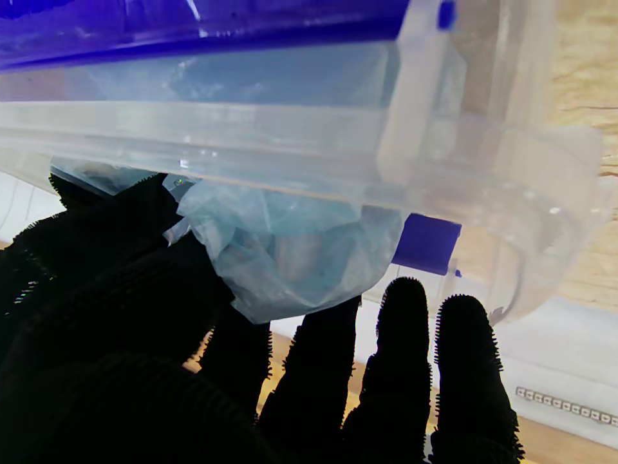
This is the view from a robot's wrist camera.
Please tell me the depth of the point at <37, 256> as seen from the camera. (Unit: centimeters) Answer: about 10.5 cm
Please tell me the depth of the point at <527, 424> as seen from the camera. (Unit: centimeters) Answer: about 31.7 cm
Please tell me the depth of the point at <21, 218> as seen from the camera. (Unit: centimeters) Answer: about 60.2 cm
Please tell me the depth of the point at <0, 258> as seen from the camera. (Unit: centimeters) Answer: about 10.9 cm
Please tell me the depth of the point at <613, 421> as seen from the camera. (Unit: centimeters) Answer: about 30.2 cm
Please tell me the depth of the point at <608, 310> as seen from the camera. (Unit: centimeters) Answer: about 32.6 cm
